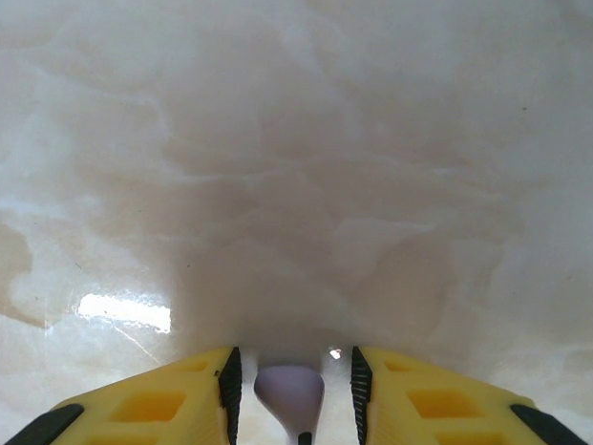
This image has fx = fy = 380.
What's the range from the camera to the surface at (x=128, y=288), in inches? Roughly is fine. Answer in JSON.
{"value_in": 3}
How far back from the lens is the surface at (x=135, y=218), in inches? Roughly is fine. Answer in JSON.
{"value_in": 3}
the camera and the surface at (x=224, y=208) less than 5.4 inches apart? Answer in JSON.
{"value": true}
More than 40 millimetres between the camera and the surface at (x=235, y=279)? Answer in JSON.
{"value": true}
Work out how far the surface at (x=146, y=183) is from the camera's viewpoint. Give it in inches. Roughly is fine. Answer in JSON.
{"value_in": 3}
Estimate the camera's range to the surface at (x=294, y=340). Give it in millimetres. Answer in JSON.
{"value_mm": 91}
